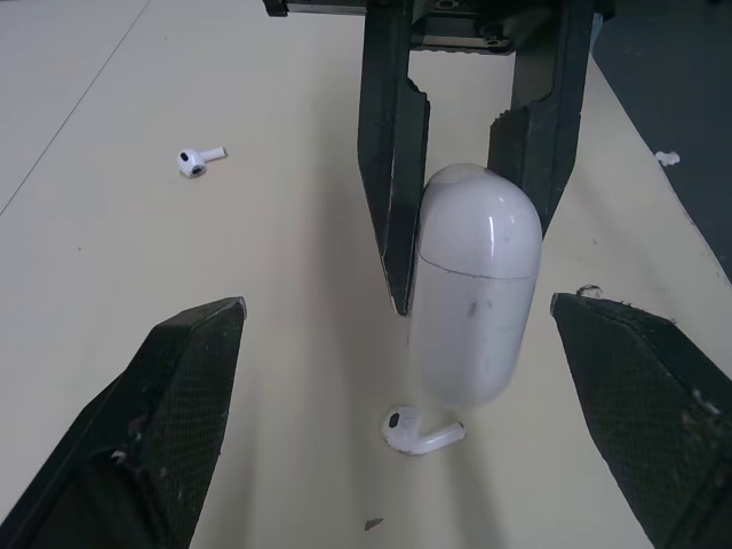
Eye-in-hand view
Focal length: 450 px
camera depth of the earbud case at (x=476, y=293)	8 centimeters
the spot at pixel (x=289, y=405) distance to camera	18 centimeters
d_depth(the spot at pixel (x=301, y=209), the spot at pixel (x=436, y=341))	17 centimeters
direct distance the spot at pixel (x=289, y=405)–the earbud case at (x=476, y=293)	12 centimeters
